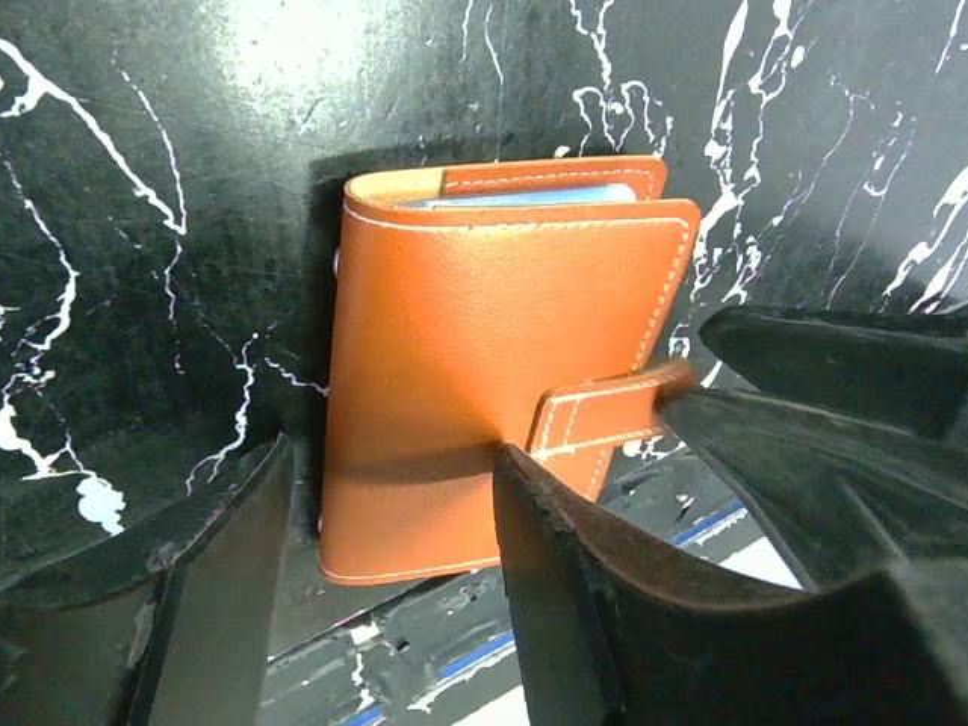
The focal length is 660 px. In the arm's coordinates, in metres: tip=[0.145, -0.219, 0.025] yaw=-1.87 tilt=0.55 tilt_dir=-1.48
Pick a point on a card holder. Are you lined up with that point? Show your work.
Card holder: pixel (505, 301)
Where the gripper would land: (387, 447)
Gap right in the image: about 0.020 m
Gap up in the image: about 0.040 m
Image right, in the arm's axes = (cos(yaw), sin(yaw)) = (cos(-1.87), sin(-1.87)) = (-0.295, -0.956)
Image up, in the arm's axes = (-sin(yaw), cos(yaw)) = (0.956, -0.295)
Move = gap right * image right + gap up * image up = 0.020 * (-0.295, -0.956) + 0.040 * (0.956, -0.295) = (0.032, -0.031) m
New position = tip + move = (0.145, -0.219) + (0.032, -0.031) = (0.177, -0.250) m
Distance to move = sqrt(0.032^2 + (-0.031)^2) = 0.045 m
Lined up (within 0.02 m)? 0.045 >= 0.02, so no
